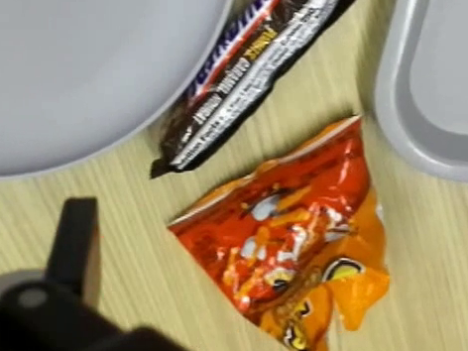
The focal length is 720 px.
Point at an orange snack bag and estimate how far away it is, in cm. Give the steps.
Position in the image: (282, 231)
Endpoints: (236, 309), (375, 193)
Size in pixels = √((375 − 236)² + (309 − 193)²) = 181 px
Actual size ≈ 9.3 cm
Depth = focal length × actual size / size in pixels = 720 × 9.3 / 181 = 37.0 cm
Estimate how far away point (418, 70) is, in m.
0.36
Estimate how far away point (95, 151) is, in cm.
37.4
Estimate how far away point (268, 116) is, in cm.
37.9
